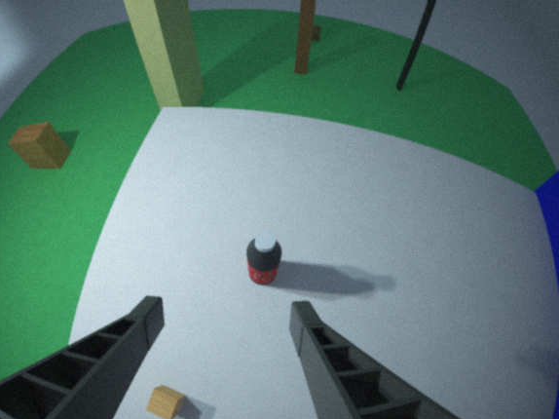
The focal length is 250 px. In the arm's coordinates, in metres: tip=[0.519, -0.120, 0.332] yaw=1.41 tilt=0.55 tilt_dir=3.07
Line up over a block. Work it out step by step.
Block: at (165, 402)
Spot straight below the gripper: (249, 333)
Error right in the picture ~ -0.153 m
Error up in the picture ~ -0.146 m
Picture right, in the arm's axes = (cos(yaw), sin(yaw)) = (cos(1.41), sin(1.41)) = (0.160, 0.987)
Picture up, in the arm's axes = (-sin(yaw), cos(yaw)) = (-0.987, 0.160)
Move = error right * picture right + error up * picture up = -0.153 * (0.160, 0.987) + (-0.146) * (-0.987, 0.160) = (0.120, -0.174) m
Target = tip + move = (0.519, -0.120) + (0.120, -0.174) = (0.639, -0.294) m
Length of the move = sqrt(0.120**2 + (-0.174)**2) = 0.211 m
Lined up before moving (within 0.02 m)? 0.211 >= 0.02, so no
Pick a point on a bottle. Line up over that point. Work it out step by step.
Bottle: at (263, 257)
Spot straight below the gripper: (249, 333)
Error right in the picture ~ 0.025 m
Error up in the picture ~ 0.112 m
Picture right, in the arm's axes = (cos(yaw), sin(yaw)) = (cos(1.41), sin(1.41)) = (0.160, 0.987)
Picture up, in the arm's axes = (-sin(yaw), cos(yaw)) = (-0.987, 0.160)
Move = error right * picture right + error up * picture up = 0.025 * (0.160, 0.987) + 0.112 * (-0.987, 0.160) = (-0.107, 0.043) m
Target = tip + move = (0.519, -0.120) + (-0.107, 0.043) = (0.412, -0.077) m
Length of the move = sqrt((-0.107)**2 + 0.043**2) = 0.115 m
Lined up before moving (within 0.02 m)? 0.115 >= 0.02, so no
